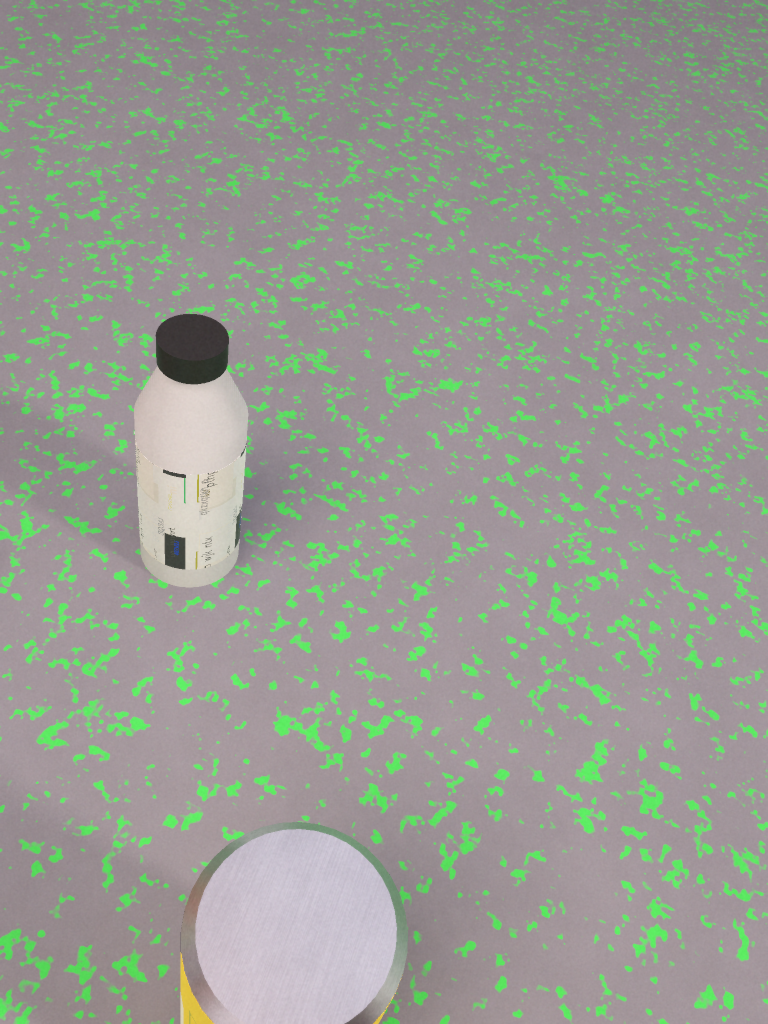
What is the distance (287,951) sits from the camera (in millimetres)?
282

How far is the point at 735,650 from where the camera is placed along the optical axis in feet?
1.750

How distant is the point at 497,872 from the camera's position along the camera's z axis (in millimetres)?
433

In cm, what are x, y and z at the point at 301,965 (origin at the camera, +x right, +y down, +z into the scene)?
(-2.3, 12.7, 28.0)

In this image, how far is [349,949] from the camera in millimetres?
285

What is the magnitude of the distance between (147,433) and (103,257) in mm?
285

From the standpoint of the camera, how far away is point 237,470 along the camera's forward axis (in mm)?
460

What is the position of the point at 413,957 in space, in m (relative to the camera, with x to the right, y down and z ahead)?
(0.012, 0.181, 0.405)

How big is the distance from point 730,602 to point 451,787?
0.204 meters

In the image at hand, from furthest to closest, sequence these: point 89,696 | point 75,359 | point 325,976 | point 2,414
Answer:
point 75,359, point 2,414, point 89,696, point 325,976

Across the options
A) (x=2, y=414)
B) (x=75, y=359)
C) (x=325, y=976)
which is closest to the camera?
(x=325, y=976)

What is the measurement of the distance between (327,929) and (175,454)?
219mm

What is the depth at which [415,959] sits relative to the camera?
405mm

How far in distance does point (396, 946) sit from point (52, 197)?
0.591 meters

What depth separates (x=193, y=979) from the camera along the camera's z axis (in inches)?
10.88

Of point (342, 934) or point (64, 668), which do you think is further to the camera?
point (64, 668)

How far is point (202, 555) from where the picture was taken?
1.602 feet

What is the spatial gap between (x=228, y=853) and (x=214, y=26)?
2.718 ft

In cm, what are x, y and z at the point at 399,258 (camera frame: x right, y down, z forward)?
(1.1, -18.3, 72.0)

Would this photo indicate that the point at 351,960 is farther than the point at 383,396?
No

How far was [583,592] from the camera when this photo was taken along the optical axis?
1.783 ft

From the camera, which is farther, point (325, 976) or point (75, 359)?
point (75, 359)

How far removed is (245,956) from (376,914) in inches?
1.55
